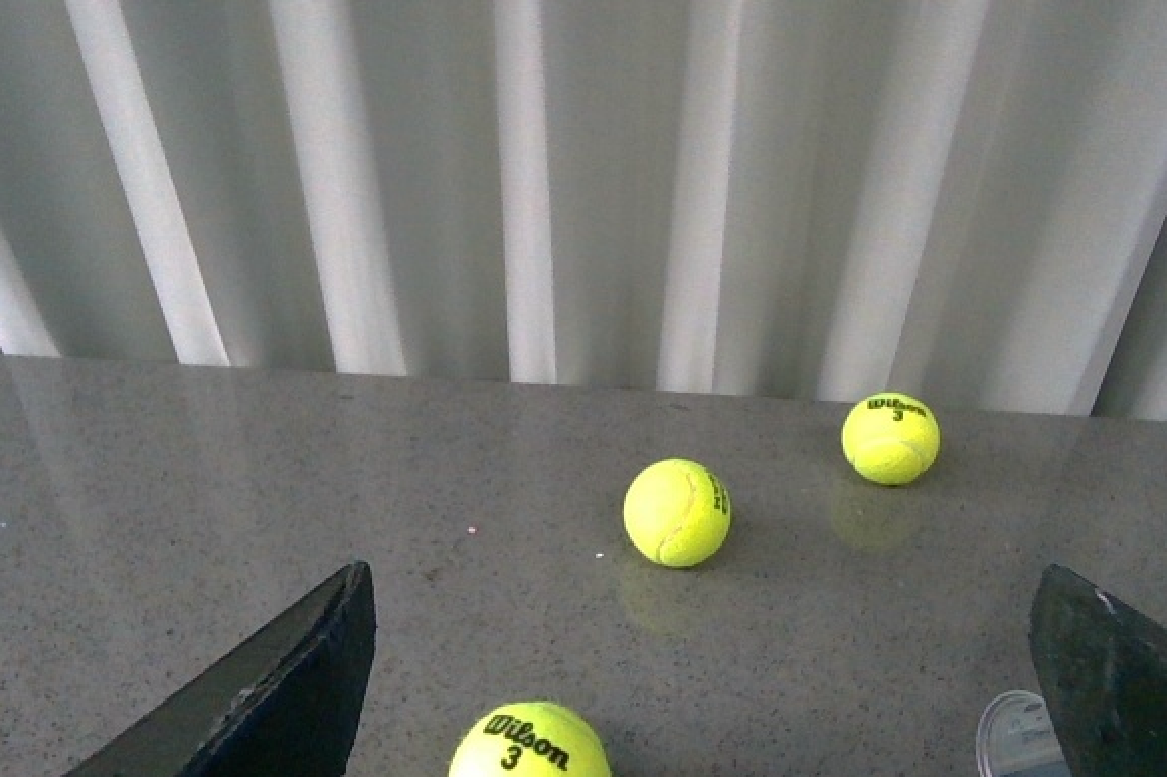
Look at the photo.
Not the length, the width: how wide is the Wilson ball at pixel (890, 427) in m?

approximately 0.068 m

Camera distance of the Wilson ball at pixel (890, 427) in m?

approximately 0.579 m

